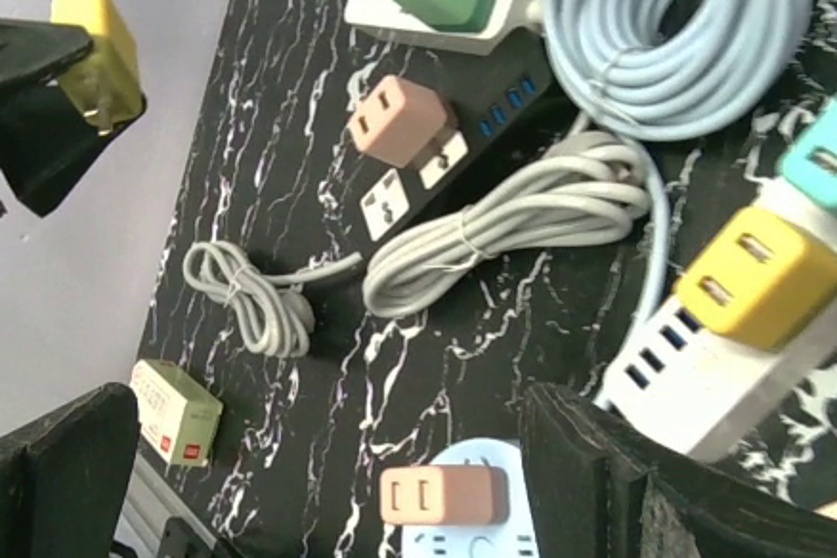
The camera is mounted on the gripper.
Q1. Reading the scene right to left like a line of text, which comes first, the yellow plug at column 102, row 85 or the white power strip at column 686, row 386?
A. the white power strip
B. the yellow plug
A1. A

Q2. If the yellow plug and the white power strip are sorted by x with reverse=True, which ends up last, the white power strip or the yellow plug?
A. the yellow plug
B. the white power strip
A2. A

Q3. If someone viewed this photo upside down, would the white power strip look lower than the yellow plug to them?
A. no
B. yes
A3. A

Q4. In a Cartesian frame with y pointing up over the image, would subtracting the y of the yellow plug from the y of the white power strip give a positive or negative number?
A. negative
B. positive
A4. A

